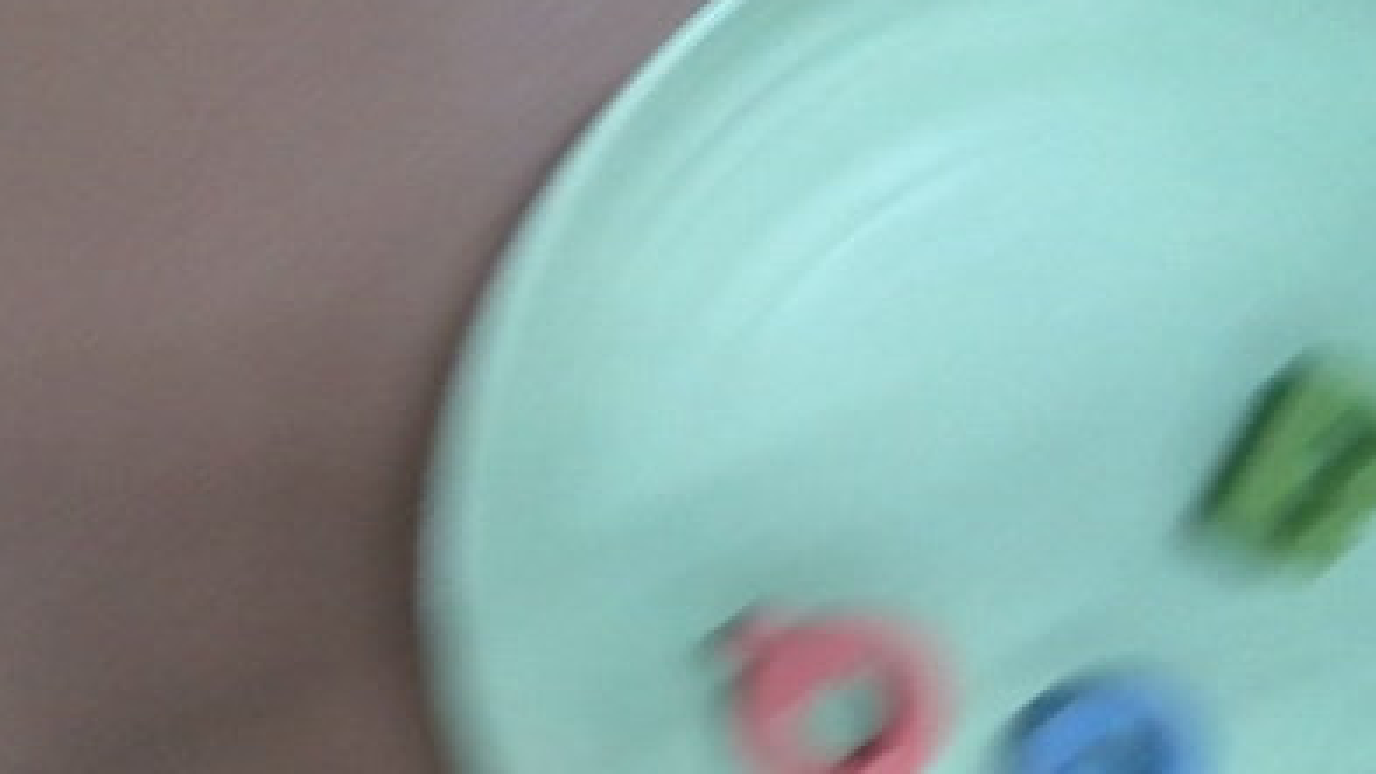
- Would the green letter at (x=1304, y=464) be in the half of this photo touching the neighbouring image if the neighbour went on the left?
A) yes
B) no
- B
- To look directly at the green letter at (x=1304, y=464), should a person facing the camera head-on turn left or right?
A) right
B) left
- B
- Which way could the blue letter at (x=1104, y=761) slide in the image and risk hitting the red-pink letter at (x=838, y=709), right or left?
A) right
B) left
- B
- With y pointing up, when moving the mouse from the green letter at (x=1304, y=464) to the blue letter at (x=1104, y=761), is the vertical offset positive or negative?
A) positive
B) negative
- B
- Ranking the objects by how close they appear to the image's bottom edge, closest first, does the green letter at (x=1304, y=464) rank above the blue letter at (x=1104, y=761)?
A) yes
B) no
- B
